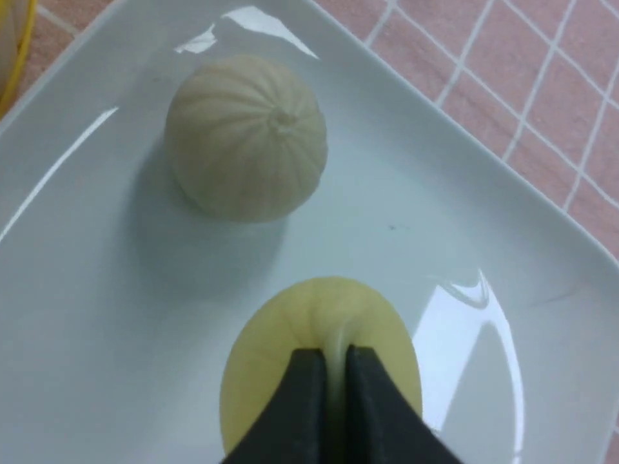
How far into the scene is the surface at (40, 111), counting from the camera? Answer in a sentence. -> The camera is 161 mm from the surface at (40, 111).
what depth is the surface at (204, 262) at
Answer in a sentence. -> Its depth is about 189 mm.
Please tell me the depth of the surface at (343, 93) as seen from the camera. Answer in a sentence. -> It's 217 mm away.
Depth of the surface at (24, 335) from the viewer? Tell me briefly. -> Roughly 162 mm.
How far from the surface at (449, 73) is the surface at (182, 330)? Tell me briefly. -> About 159 mm apart.
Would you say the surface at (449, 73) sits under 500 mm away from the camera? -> Yes.
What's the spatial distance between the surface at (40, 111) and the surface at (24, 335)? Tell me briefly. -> About 62 mm apart.
